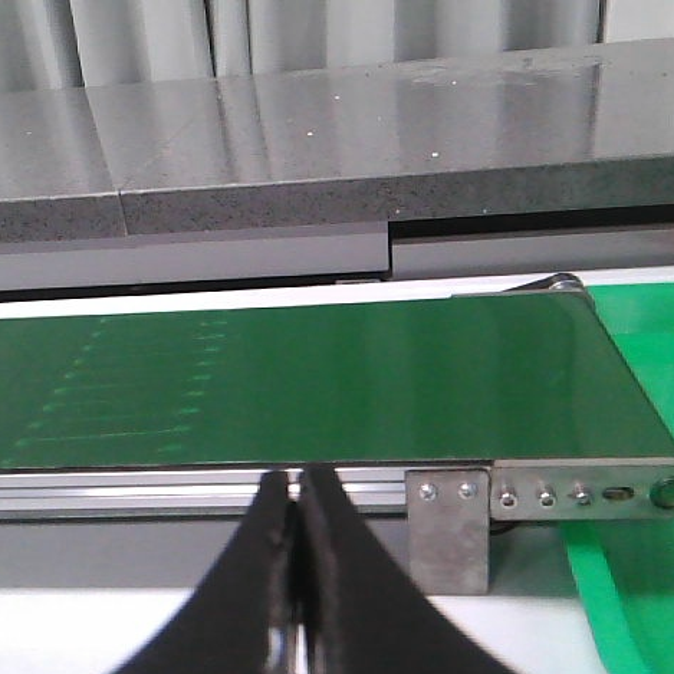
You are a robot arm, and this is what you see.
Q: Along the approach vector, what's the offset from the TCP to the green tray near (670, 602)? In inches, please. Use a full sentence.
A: Projected onto the approach axis, the distance from the fingertips to the green tray near (670, 602) comes to 5.7 in.
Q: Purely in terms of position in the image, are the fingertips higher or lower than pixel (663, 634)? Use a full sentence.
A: The fingertips are higher in the image.
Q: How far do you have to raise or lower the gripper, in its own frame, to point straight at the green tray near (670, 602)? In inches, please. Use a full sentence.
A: The up/down move of the end effector in its own frame that lines it up with the green tray near (670, 602) is 5.6 in down.
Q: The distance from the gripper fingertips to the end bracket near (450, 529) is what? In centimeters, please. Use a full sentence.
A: The gap between the jaw tips and the end bracket near (450, 529) is about 20.2 cm.
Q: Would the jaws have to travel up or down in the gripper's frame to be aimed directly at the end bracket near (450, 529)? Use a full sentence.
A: To aim directly at the end bracket near (450, 529), the end effector must shift, in its own frame, down.
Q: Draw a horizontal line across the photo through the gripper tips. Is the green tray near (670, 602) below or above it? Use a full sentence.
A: In the photo, the green tray near (670, 602) is below the gripper tips.
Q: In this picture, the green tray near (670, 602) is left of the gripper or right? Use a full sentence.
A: To reach the green tray near (670, 602), the hand has to go right.
